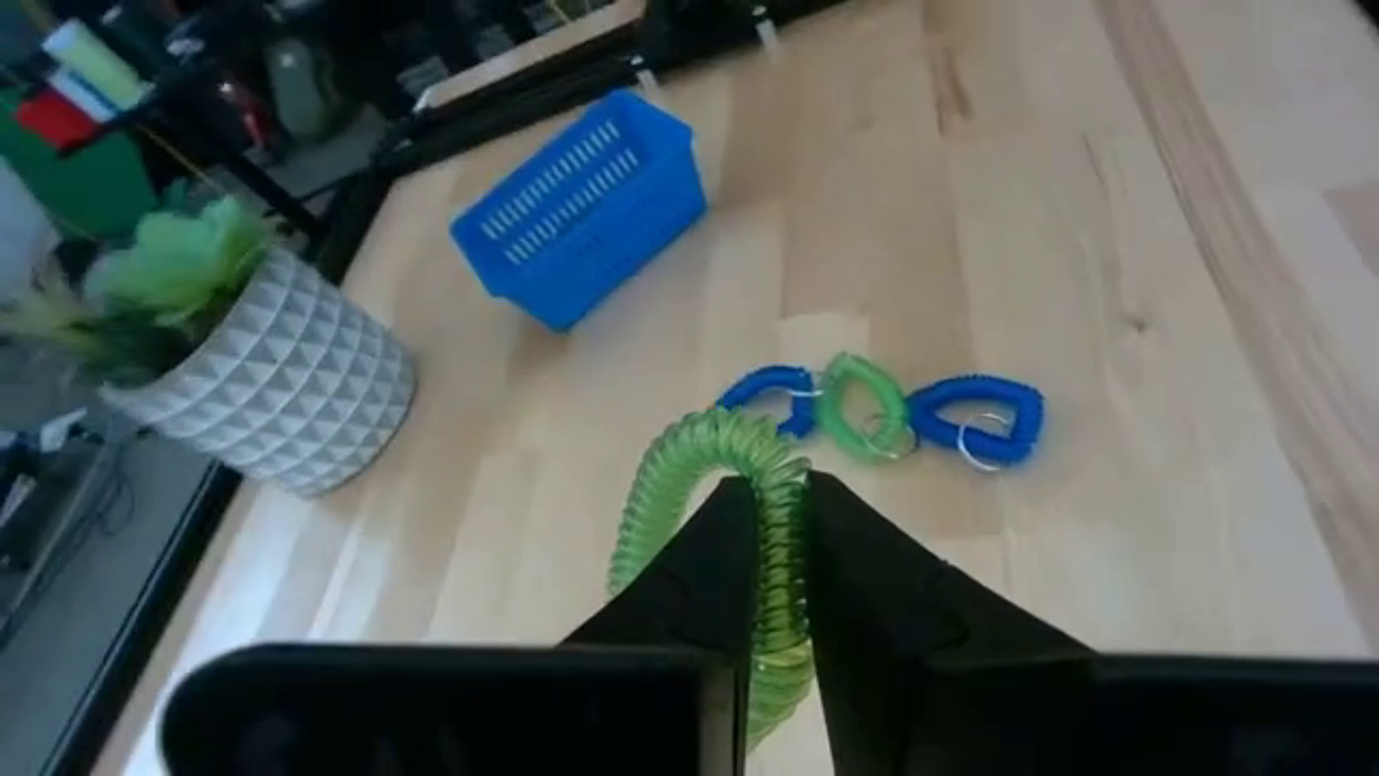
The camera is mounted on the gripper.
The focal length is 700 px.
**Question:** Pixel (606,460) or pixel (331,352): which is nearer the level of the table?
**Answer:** pixel (606,460)

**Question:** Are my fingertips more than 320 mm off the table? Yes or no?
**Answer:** no

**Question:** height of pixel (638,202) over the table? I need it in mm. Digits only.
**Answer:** 40

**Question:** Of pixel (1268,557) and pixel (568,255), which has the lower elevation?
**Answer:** pixel (1268,557)

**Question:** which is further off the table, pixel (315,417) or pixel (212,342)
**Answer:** pixel (212,342)

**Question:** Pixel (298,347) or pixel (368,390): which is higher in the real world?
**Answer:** pixel (298,347)

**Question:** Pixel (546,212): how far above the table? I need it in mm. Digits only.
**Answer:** 25

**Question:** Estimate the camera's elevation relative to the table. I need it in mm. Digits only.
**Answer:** 272

